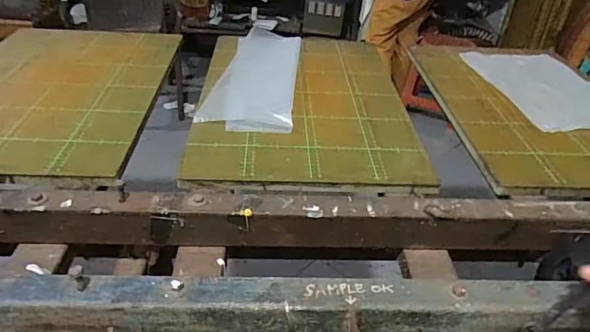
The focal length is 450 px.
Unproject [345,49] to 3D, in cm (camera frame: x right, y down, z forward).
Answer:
(12.4, -28.6, 109.6)

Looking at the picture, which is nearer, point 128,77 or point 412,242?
point 412,242

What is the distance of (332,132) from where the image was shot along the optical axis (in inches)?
30.21

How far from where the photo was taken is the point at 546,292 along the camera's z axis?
0.461 meters

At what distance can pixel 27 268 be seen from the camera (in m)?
0.523

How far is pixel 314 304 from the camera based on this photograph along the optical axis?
0.438 metres

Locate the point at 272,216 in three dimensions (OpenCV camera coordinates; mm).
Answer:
(-28, 62, 546)

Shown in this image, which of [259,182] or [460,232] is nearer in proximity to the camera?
[460,232]

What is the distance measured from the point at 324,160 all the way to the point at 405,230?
193 millimetres

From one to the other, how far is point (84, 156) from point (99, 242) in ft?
0.570

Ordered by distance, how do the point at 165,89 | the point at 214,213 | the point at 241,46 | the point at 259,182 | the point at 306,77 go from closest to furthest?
1. the point at 214,213
2. the point at 259,182
3. the point at 306,77
4. the point at 241,46
5. the point at 165,89

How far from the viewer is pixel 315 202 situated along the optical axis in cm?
56.3

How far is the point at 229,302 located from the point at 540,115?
748 mm

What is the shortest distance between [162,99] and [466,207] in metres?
2.392

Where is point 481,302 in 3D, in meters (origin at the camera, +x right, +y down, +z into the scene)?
(0.188, 0.138, 0.449)

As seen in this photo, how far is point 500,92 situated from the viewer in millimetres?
936

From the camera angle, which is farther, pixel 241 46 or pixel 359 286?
pixel 241 46

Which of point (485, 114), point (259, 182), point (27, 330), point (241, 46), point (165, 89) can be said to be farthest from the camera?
point (165, 89)

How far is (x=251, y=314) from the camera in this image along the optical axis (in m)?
0.430

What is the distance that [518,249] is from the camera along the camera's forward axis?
1.900 ft

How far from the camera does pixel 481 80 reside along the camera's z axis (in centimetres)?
97.4

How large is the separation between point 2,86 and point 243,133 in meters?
0.498

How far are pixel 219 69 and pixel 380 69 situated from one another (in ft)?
1.185
